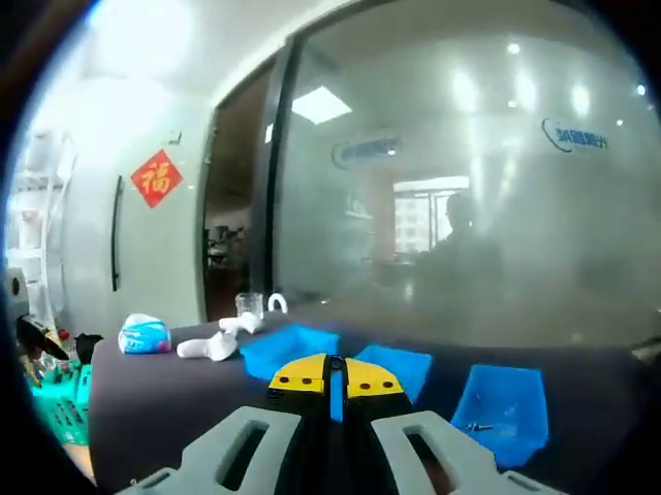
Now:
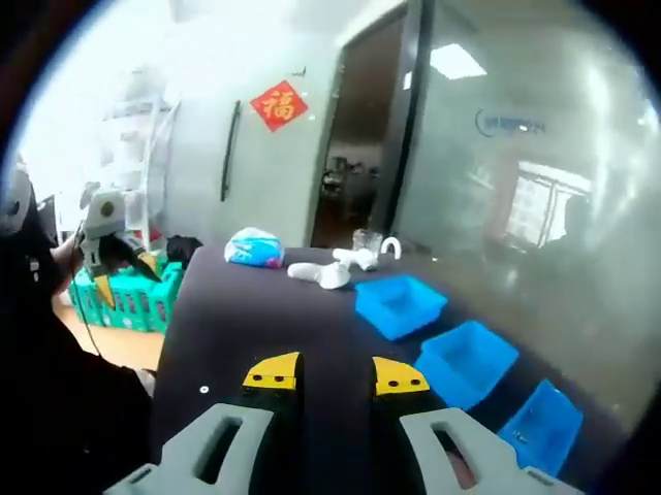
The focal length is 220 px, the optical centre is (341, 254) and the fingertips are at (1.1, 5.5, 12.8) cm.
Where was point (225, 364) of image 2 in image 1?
[145, 456]
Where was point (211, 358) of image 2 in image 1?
[132, 452]
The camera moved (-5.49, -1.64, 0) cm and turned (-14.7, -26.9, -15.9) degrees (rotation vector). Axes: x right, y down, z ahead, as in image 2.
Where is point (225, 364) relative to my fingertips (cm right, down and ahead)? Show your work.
Match in image 1: (145, 456)
Lens distortion: too large to triangulate
Depth ≈ 23.0 cm
Right of the camera ≈ -15.1 cm
Down from the camera ≈ 14.4 cm
From the fingertips = (right, down, depth) − fingertips = (-15.1, 14.4, 23.0) − (1.1, 5.5, 12.8) = (-16.2, 8.9, 10.2) cm
Between the fingers? no
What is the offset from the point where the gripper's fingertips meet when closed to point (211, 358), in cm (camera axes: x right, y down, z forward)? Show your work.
Match in image 1: (132, 452)
Lens distortion: too large to triangulate
Depth ≈ 23.0 cm
Right of the camera ≈ -17.4 cm
Down from the camera ≈ 13.9 cm
From the fingertips = (right, down, depth) − fingertips = (-17.4, 13.9, 23.0) − (1.1, 5.5, 12.8) = (-18.5, 8.4, 10.2) cm
Between the fingers? no
